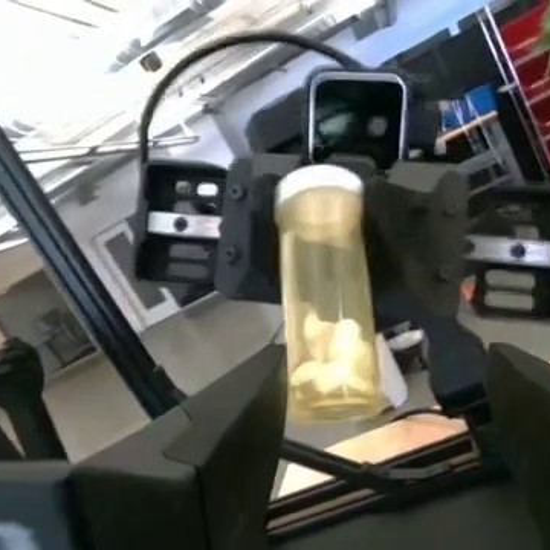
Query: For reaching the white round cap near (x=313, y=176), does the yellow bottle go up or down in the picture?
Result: Up
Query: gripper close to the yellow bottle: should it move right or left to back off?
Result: Right
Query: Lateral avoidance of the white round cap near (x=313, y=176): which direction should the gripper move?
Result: Right
